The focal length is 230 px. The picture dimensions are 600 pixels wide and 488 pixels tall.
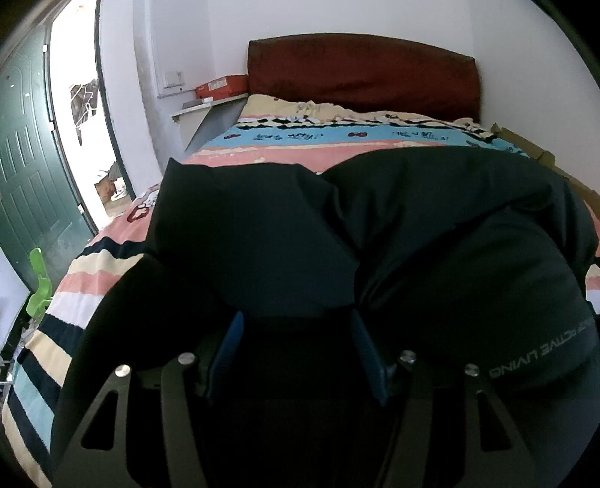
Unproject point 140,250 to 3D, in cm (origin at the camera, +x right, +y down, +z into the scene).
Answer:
(-22.6, -0.3, 27.8)

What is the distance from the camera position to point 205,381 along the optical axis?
65 millimetres

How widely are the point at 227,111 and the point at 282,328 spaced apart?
4.505 feet

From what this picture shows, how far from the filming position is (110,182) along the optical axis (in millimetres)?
1833

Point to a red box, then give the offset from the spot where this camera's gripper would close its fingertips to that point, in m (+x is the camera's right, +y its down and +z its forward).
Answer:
[221,85], offset (-0.412, -0.959, 0.843)

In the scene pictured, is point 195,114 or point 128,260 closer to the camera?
point 128,260

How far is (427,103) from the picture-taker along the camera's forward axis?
3.223 ft

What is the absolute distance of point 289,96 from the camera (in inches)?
43.55

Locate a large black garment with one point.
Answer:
[413, 233]

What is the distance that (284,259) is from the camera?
120mm

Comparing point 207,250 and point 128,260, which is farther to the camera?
point 128,260

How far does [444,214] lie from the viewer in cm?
11.3

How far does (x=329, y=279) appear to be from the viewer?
120 mm

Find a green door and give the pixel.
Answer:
[26, 188]

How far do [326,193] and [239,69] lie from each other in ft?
5.159

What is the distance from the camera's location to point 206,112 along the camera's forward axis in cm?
92.8

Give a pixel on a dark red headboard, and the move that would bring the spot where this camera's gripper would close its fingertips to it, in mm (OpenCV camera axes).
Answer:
(360, 71), offset (359, -1051, 833)

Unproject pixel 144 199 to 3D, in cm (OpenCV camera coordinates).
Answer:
(-35.6, -12.5, 44.3)

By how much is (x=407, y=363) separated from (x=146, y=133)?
46.89 inches

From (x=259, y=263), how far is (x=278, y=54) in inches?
56.32

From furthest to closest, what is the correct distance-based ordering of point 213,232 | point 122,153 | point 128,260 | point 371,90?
point 371,90, point 122,153, point 128,260, point 213,232
